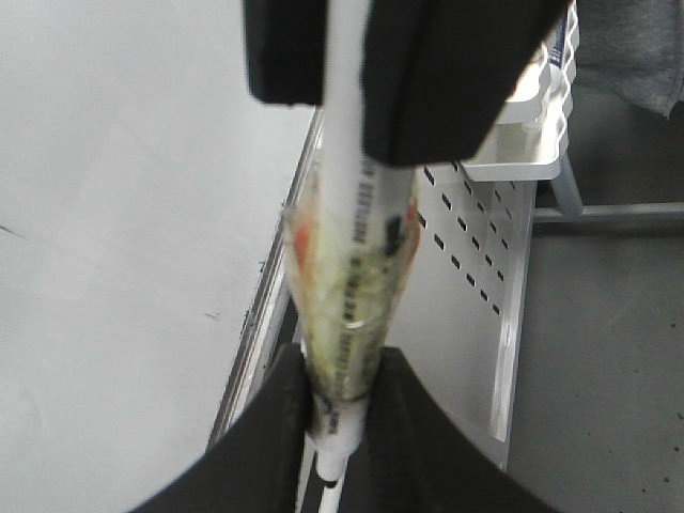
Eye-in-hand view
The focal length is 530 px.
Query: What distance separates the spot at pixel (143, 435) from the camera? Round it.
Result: 20 centimeters.
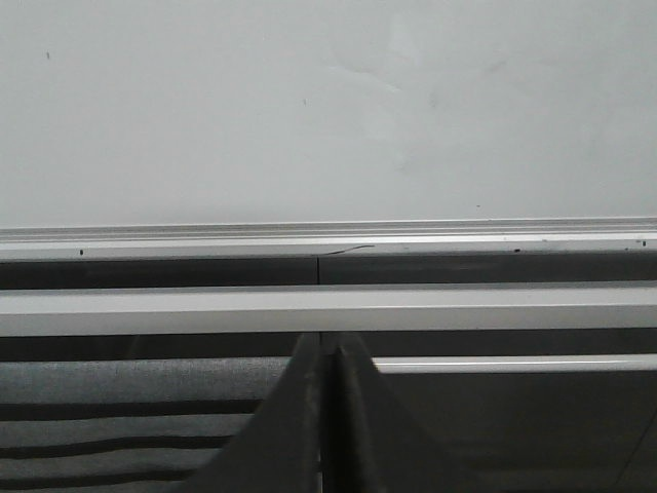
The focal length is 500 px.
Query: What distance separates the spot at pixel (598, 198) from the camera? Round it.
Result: 26 centimeters.
